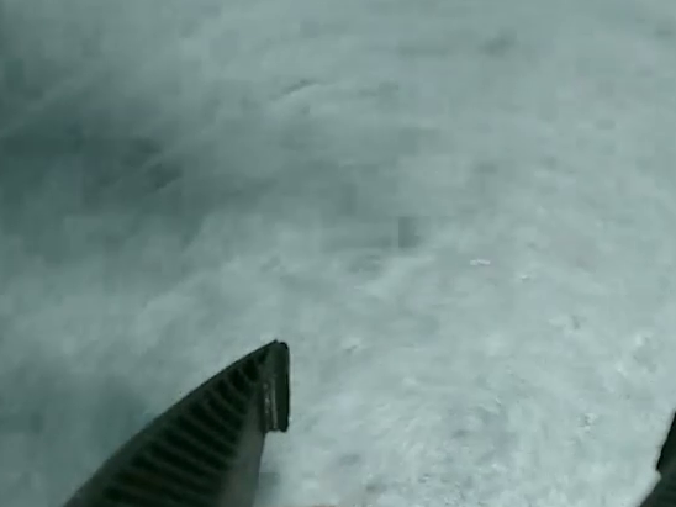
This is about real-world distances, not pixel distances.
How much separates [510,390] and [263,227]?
0.105 m

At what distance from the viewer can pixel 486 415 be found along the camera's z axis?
0.661 feet

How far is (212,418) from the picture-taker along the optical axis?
0.334 ft

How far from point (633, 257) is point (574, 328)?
32mm

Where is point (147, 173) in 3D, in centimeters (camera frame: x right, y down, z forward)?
(-6.1, -2.6, 17.9)

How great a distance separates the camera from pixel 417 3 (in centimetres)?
17.4

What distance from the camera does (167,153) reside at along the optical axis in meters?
0.178

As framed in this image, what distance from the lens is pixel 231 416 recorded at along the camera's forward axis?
0.104 meters

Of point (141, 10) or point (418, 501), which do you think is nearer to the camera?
point (141, 10)

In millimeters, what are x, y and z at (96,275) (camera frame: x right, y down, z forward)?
(-80, 7, 184)

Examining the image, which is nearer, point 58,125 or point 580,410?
point 58,125

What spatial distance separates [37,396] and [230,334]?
0.226ft

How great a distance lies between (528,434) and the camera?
20.4 cm

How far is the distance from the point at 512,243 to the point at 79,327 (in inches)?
5.87

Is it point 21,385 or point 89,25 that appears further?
point 21,385

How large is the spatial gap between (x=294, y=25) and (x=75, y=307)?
11.6 cm

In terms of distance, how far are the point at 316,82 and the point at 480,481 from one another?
0.503 feet

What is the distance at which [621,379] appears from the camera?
203 mm

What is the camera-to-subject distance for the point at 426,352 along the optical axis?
197 mm

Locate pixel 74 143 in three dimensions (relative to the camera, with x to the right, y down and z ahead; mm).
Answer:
(-83, -35, 176)

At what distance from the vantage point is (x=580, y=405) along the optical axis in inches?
8.00
